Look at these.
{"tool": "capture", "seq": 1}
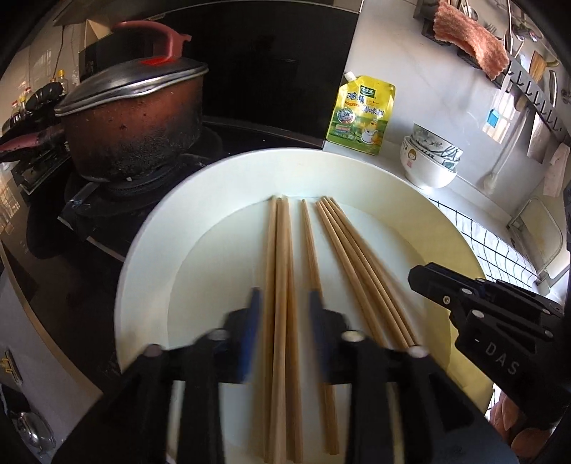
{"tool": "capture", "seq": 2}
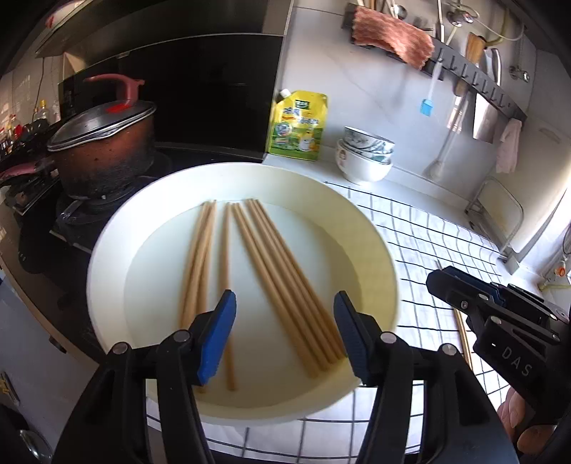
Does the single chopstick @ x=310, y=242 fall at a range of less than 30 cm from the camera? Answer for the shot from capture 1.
yes
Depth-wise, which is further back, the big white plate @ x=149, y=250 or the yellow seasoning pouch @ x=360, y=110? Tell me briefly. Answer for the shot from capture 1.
The yellow seasoning pouch sits farther back.
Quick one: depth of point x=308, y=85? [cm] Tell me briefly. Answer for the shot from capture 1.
Estimated at 33.3 cm.
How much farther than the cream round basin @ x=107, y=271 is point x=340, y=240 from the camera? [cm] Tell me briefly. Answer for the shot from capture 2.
By about 12.9 cm.
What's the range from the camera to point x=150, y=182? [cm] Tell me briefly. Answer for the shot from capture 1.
I'd estimate 21.2 cm.
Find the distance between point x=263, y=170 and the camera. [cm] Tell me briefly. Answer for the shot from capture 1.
Roughly 20.3 cm from the viewpoint.
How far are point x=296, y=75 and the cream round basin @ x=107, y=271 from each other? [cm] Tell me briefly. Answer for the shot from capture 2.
Roughly 53.3 cm.
